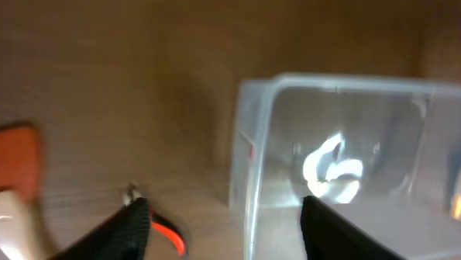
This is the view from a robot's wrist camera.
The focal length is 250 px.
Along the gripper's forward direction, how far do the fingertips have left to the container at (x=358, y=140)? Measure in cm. 22.3 cm
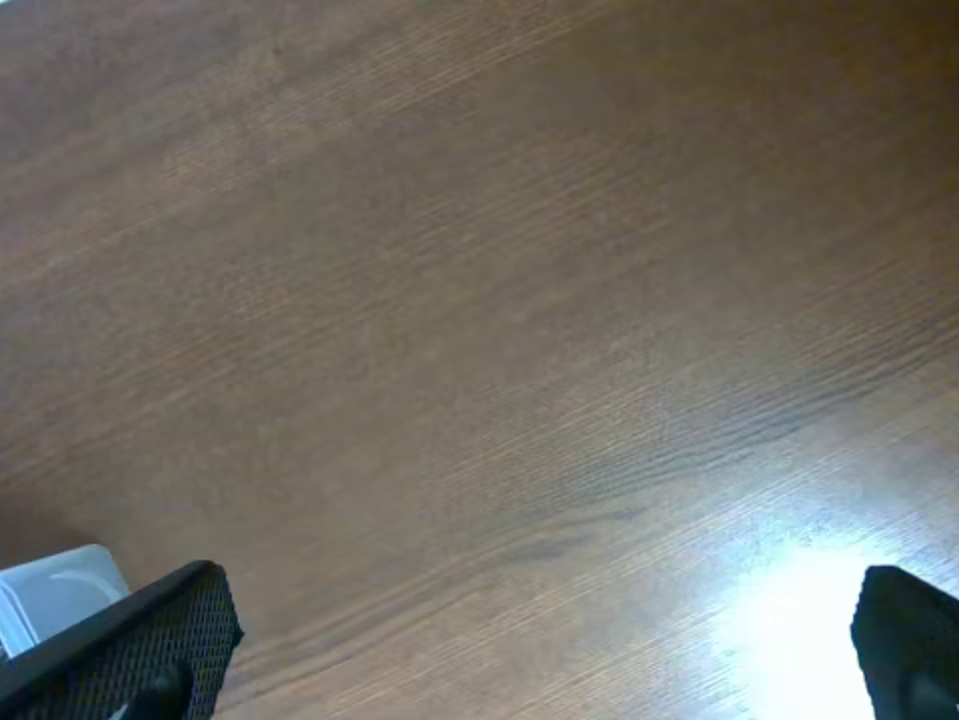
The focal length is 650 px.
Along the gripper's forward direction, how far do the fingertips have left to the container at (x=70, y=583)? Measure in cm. 19.2 cm
